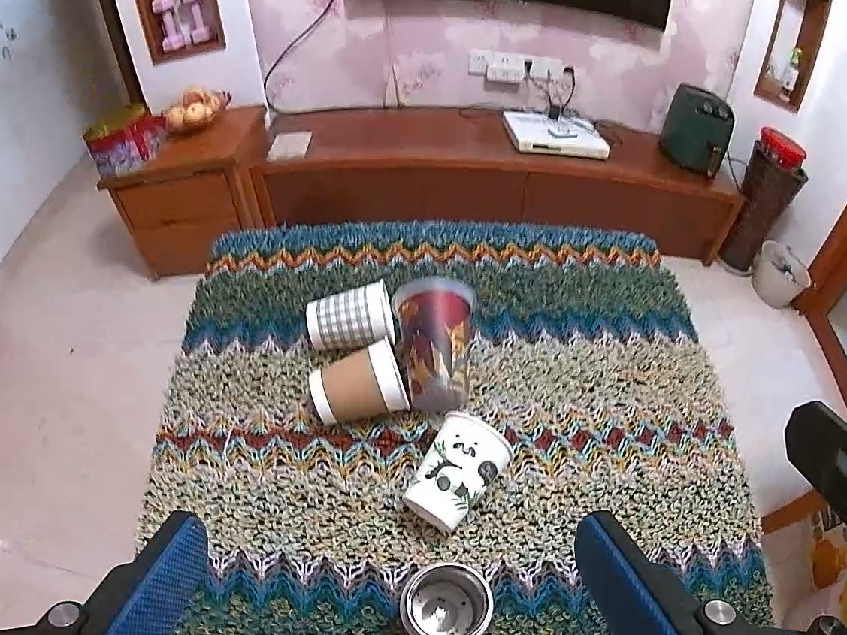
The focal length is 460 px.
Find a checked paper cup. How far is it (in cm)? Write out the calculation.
Location: (349, 315)
Edge pixels: (307, 331), (392, 311)
Size in the image = √((392 - 307)² + (331 - 311)²) = 87 px
Physical size ≈ 9.0 cm
Distance from the camera = focal length · physical size / size in the image = 460 · 9.0 / 87 = 47.6 cm
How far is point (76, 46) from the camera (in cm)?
168.6
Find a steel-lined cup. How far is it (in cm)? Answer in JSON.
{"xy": [447, 606], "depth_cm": 32.7}
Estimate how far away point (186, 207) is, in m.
1.27
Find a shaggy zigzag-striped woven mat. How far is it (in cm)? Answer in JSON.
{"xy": [611, 410], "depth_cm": 45.5}
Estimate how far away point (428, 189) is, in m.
1.34
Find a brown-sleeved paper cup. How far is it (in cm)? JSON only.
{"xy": [359, 380], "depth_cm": 41.7}
